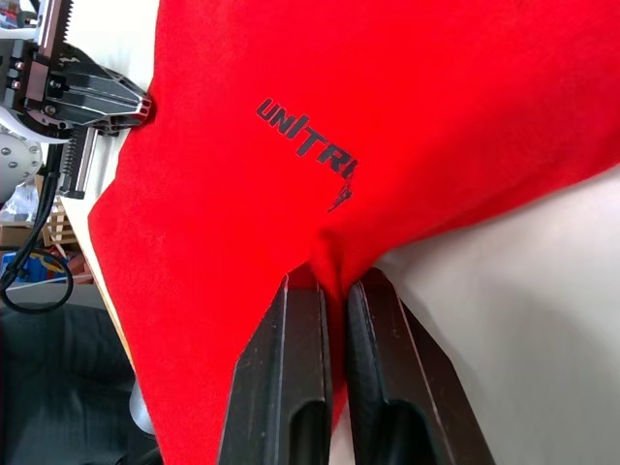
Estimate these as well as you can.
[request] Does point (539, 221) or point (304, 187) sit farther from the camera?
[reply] point (304, 187)
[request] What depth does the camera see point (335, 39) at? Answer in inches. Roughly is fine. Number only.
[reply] 4
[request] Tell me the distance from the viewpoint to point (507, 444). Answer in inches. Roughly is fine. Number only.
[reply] 3
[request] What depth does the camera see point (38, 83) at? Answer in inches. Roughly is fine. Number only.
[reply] 8
